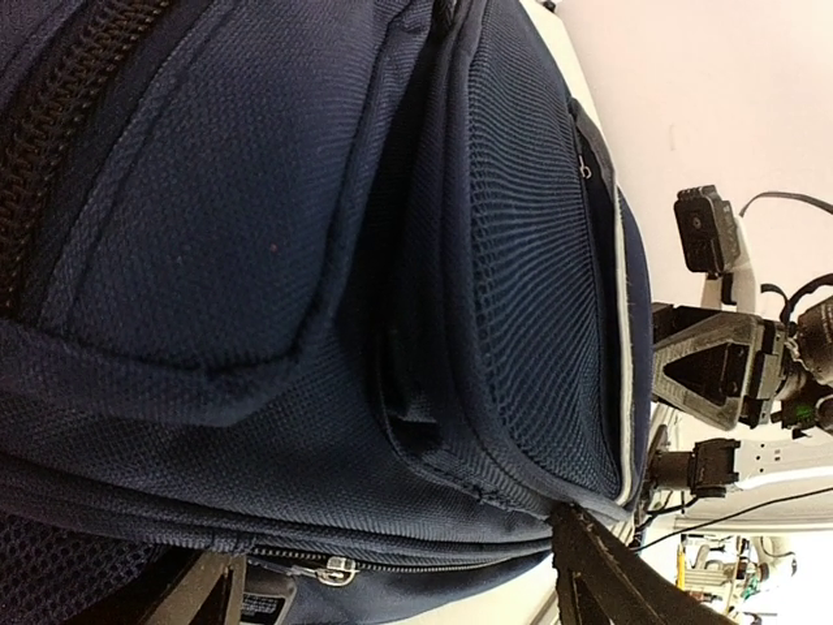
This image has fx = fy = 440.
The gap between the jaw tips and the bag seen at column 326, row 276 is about 6.1 cm.
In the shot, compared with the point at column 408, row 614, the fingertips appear higher.
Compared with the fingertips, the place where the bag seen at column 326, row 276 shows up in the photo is higher.
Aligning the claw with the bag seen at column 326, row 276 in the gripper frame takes 1.4 cm left and 5.8 cm up.
